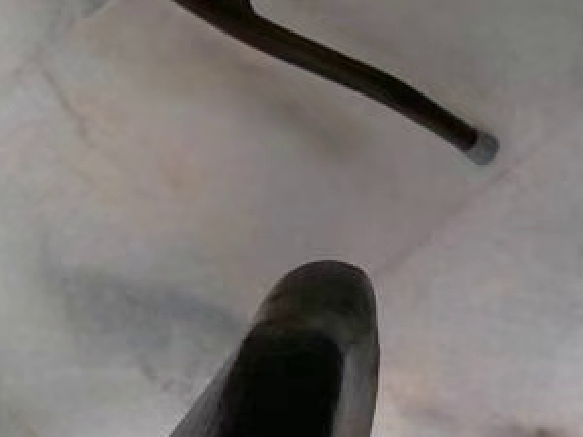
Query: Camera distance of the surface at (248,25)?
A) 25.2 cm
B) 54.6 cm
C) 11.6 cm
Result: B
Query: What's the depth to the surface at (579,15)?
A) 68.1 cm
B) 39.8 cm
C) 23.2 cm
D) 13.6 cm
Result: A
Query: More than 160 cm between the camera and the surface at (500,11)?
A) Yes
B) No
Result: B
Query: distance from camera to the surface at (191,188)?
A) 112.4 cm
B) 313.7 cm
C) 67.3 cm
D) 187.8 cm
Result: C
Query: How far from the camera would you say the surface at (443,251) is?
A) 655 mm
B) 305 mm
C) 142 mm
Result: A
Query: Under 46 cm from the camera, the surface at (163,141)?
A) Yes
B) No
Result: B
